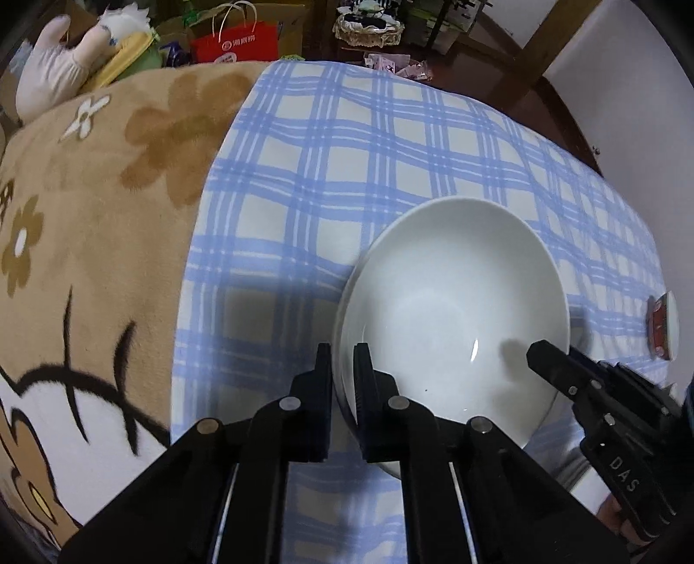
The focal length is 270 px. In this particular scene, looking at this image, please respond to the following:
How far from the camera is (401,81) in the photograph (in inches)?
8.49

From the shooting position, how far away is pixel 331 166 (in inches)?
6.92

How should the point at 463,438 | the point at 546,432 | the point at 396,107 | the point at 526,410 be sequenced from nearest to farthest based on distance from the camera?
1. the point at 463,438
2. the point at 526,410
3. the point at 546,432
4. the point at 396,107

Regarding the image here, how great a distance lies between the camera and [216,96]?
175 mm

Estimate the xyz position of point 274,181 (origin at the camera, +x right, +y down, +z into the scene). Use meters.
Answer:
(-0.045, -0.066, 0.162)

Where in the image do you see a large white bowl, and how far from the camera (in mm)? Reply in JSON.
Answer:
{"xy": [451, 303], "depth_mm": 159}

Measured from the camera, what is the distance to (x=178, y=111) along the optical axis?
0.172 metres

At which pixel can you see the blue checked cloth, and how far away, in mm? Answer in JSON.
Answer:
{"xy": [347, 143], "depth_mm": 182}

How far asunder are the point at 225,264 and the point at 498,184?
0.719 ft

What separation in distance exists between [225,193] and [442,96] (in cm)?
22.8

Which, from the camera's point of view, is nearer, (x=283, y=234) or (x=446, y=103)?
(x=283, y=234)

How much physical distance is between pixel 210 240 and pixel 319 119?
0.413 ft

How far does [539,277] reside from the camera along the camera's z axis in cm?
12.6

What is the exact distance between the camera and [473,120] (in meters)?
0.203

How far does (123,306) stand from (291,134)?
173 millimetres

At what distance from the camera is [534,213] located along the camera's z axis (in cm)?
18.4

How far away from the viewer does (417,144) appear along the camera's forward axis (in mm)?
194

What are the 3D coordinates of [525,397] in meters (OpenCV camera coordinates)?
(0.109, 0.069, 0.122)

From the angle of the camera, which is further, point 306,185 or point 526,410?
point 306,185

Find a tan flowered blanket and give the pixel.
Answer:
(87, 195)
